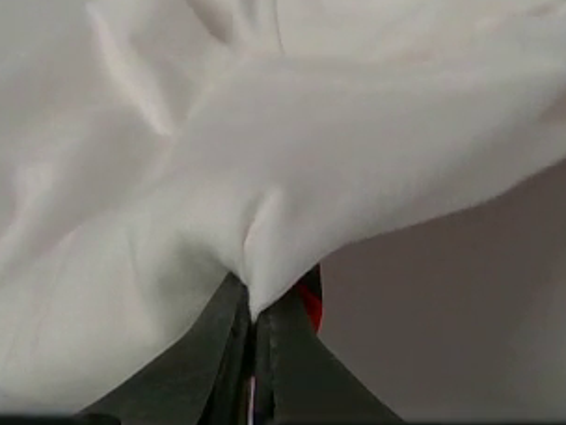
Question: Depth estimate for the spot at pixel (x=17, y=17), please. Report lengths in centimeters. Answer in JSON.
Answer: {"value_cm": 54.2}

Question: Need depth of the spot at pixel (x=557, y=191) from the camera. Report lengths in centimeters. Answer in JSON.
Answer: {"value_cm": 28.5}

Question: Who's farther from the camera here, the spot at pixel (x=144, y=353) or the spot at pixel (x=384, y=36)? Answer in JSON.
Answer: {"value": "spot at pixel (x=384, y=36)"}

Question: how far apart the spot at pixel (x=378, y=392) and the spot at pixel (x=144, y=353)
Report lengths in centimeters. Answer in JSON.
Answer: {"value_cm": 19.4}

